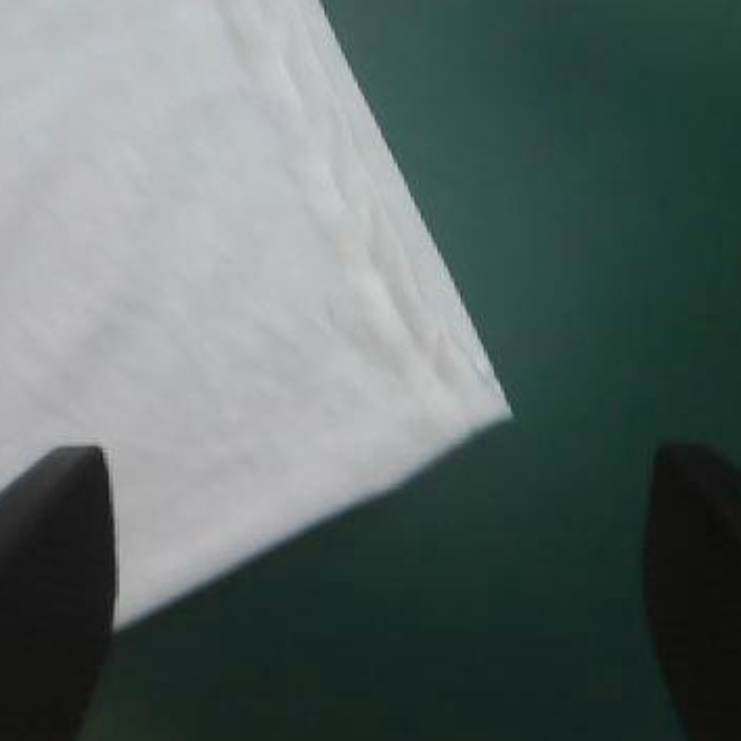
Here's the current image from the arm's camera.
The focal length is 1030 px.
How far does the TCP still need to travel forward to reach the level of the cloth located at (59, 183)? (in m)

0.171 m.

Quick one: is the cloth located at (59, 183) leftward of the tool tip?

Yes.

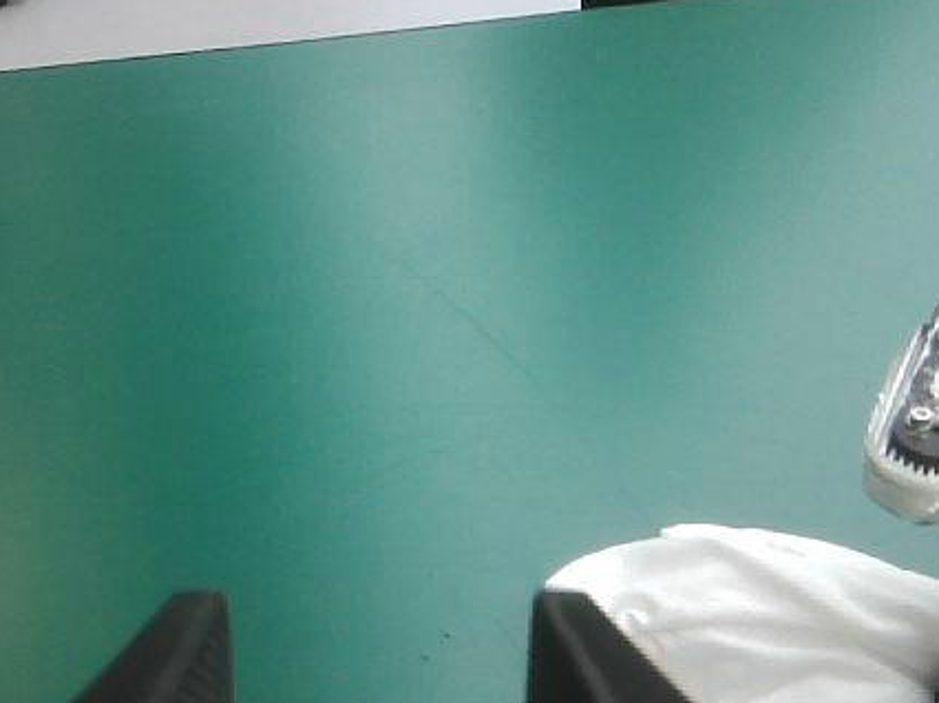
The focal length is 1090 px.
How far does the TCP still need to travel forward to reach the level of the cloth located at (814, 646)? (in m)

0.274 m.

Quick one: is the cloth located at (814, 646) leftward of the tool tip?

No.

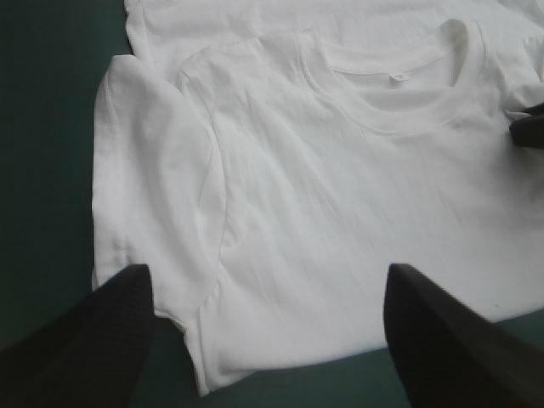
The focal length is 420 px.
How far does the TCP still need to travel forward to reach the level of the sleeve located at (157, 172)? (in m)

0.179 m.

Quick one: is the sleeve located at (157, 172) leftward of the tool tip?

Yes.

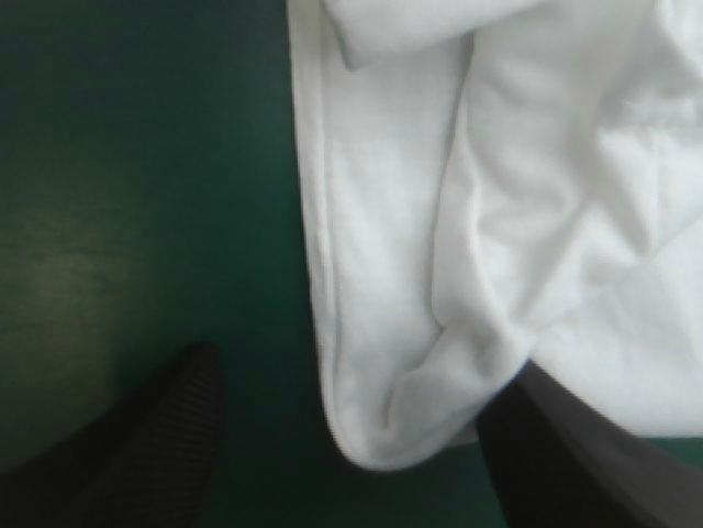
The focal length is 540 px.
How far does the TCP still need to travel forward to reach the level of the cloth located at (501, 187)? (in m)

0.007 m.

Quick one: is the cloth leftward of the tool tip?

No.

